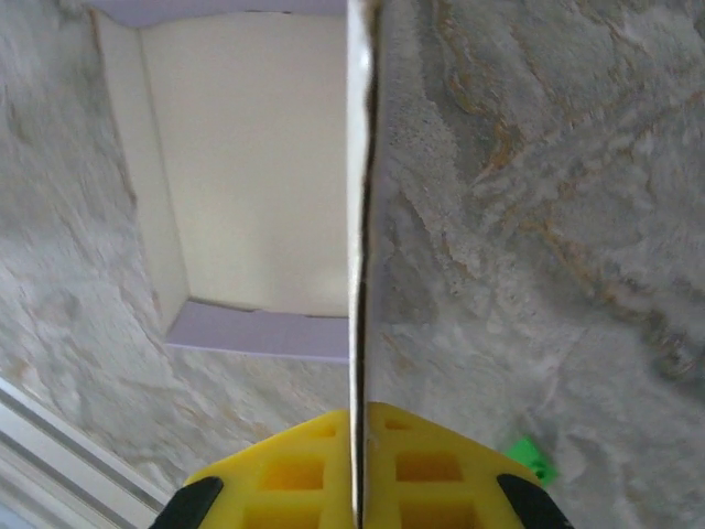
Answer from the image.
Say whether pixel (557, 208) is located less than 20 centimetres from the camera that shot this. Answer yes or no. No
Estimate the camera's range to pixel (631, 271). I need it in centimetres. 29.0
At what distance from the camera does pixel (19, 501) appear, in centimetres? 34.4
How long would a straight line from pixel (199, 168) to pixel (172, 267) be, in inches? 3.0
